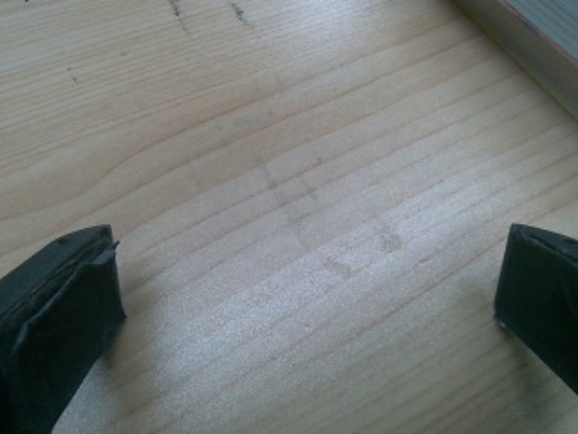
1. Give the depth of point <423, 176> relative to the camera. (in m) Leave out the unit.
0.117
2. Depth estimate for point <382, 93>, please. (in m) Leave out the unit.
0.131
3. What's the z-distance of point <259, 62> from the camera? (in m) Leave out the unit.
0.135
